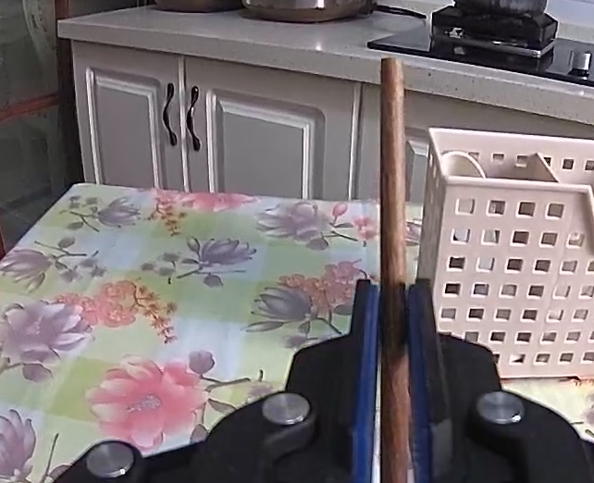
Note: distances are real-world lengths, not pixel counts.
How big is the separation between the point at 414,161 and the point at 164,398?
25.40 inches

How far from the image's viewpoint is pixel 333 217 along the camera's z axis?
1.865 feet

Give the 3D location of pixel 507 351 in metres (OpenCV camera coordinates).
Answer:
(0.130, 0.072, 0.340)

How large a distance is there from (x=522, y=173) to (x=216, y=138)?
2.671 ft

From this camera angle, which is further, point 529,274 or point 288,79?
point 288,79

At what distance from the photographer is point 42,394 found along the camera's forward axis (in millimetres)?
341

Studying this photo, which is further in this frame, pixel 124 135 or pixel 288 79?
pixel 124 135

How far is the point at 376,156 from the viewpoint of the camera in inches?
36.38

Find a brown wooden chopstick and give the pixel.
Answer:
(394,198)

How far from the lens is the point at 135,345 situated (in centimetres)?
39.2

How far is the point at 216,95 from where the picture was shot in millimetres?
1049

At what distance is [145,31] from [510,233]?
0.97m

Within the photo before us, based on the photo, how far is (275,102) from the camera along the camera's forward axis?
983 millimetres

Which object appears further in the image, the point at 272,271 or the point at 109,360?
the point at 272,271

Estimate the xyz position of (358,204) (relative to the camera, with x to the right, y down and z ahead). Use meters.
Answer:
(0.064, -0.039, 0.597)

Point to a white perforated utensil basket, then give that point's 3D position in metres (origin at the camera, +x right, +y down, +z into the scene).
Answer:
(536, 263), at (0.136, 0.015, 0.308)

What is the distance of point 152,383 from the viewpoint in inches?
14.18

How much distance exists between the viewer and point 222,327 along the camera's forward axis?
1.363ft

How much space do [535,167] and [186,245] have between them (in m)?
0.31
